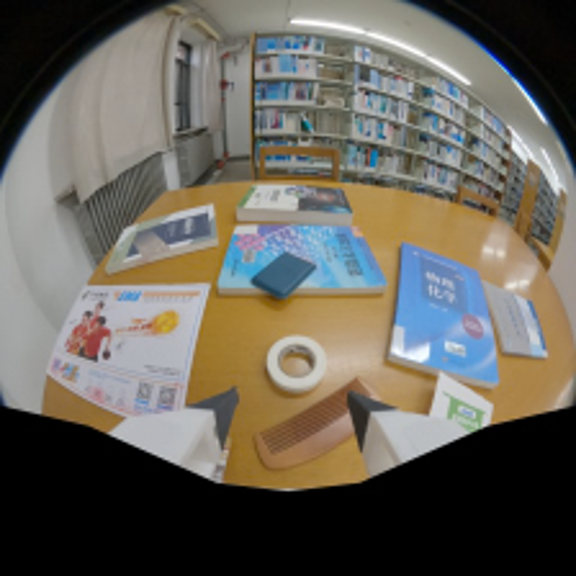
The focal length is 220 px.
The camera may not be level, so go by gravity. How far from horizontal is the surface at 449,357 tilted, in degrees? 0°.
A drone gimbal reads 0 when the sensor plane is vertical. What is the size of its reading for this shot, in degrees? 46°.
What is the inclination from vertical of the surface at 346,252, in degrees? 88°.
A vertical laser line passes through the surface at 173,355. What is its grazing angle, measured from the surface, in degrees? 88°.
